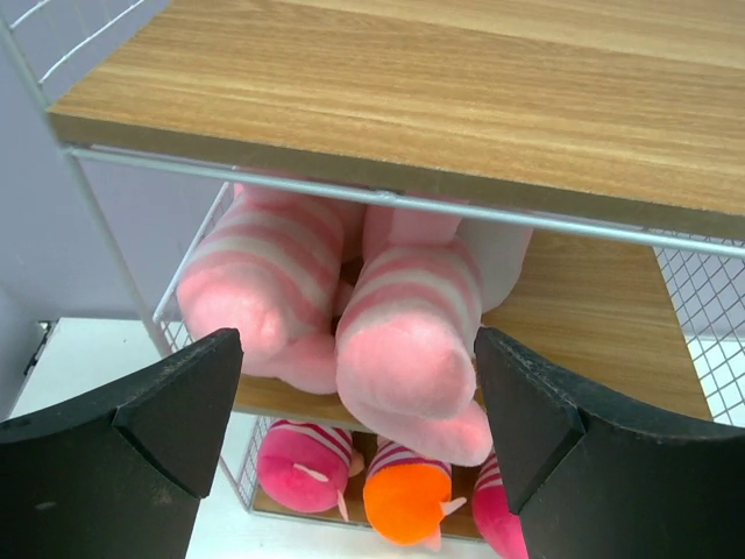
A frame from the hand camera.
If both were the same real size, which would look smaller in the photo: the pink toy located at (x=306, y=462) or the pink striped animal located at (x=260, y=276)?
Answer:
the pink toy
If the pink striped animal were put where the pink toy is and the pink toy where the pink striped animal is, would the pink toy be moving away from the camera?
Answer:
no
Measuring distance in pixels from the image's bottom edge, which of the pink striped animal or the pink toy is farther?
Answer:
the pink striped animal
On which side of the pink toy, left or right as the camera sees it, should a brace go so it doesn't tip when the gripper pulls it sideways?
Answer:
right
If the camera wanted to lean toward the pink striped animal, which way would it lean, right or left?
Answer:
left
